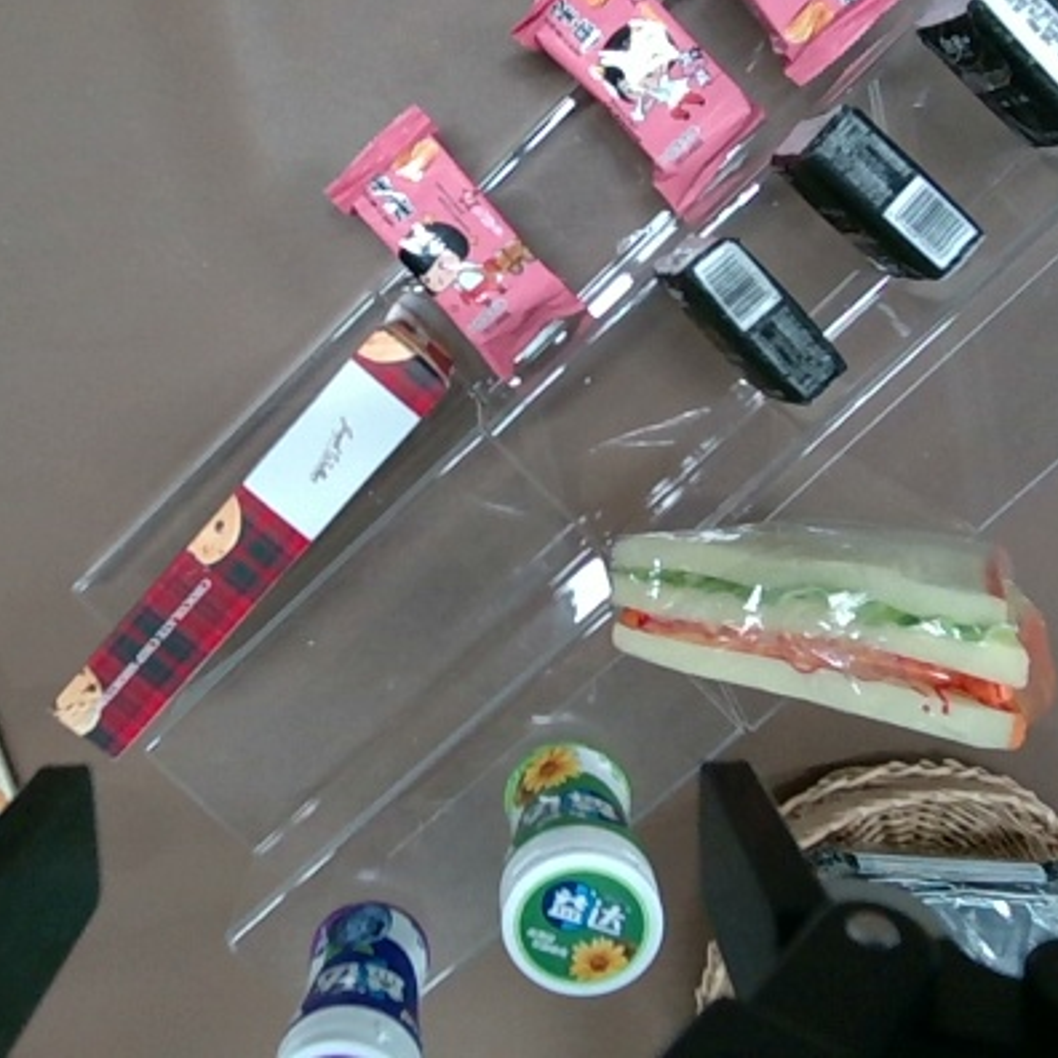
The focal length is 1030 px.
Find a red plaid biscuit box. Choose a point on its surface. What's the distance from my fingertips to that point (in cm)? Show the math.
Where the fingertips would meet: pixel (406, 772), depth ≈ 15.5 cm
Red plaid biscuit box: pixel (391, 383), depth ≈ 43.7 cm
Ahead = object depth - fingertip depth = 43.7 - 15.5 = 28.2 cm
Right of the fingertips ≈ -2.4 cm
Down from the fingertips ≈ -6.8 cm
Straight-line distance = √(ahead² + right² + down²) = √(28.2² + (-2.4)² + (-6.8)²) = 29.1 cm
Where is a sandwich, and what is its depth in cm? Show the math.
Pixel: (901, 629)
Edge pixels: (612, 551), (1047, 662)
Apparent span = √((1047 - 612)² + (662 - 551)²) = 449 px
Real span ≈ 15.2 cm
Distance from the camera = focal length · real span / apparent span = 1030 · 15.2 / 449 = 34.9 cm
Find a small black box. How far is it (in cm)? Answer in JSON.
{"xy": [1003, 28], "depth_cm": 37.4}
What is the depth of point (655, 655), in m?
0.391
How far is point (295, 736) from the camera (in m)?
0.570
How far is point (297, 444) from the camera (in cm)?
44.3
